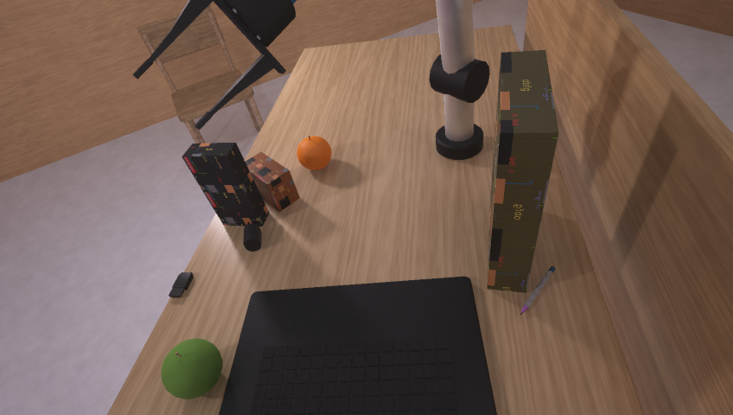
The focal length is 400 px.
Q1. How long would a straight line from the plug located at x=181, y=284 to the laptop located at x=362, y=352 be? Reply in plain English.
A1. Close to 35.4 cm.

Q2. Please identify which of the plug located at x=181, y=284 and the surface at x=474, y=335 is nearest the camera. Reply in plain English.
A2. Closer: the surface at x=474, y=335

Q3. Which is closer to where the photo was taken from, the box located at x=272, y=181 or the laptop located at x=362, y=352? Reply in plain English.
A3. The laptop is nearer the lens.

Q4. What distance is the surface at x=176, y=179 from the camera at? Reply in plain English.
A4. Somewhere near 258.2 cm.

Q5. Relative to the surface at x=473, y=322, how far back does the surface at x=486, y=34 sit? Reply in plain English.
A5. Around 68.0 cm deeper.

